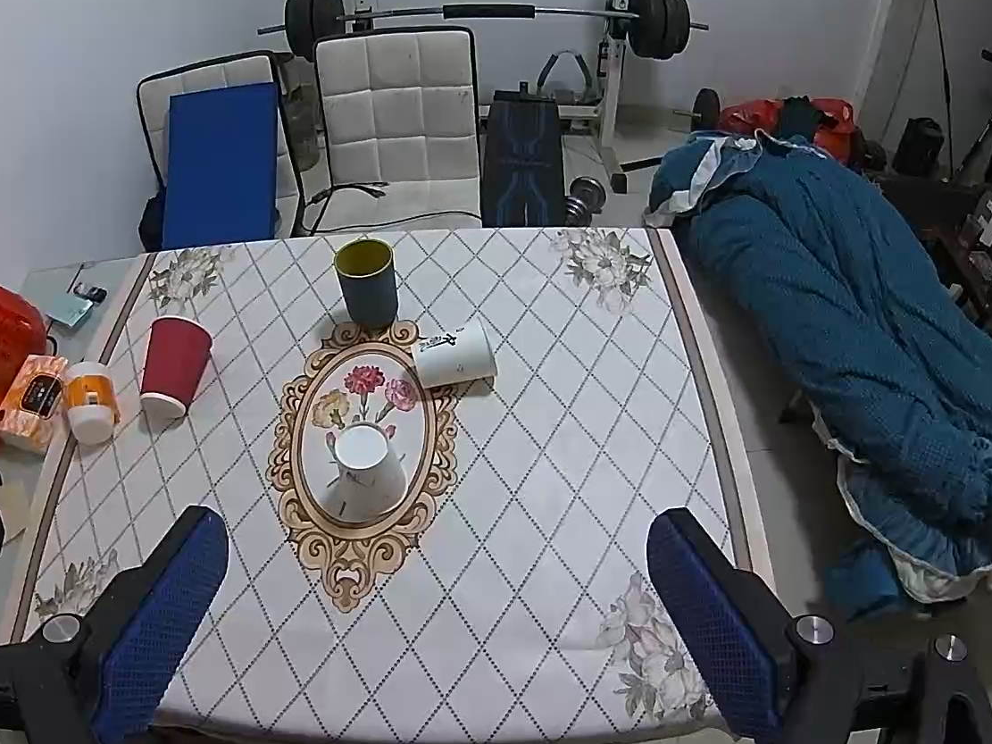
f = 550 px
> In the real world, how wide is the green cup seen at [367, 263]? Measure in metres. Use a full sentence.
The physical width of the green cup seen at [367, 263] comes out to 0.068 metres.
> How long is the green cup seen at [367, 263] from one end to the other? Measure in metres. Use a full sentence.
In the real world, the longest dimension of the green cup seen at [367, 263] is about 0.118 metres.
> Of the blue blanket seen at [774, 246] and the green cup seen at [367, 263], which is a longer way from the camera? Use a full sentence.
Comparing how far the blue blanket seen at [774, 246] and the green cup seen at [367, 263] are from the camera, the farther is the blue blanket.
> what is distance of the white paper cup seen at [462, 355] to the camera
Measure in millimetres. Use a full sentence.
The white paper cup seen at [462, 355] appears at a camera distance of 640 millimetres.
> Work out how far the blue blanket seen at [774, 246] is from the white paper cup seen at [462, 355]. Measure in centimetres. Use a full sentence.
In the real scene, the blue blanket seen at [774, 246] and the white paper cup seen at [462, 355] are separated by 126.2 centimetres, point to point.
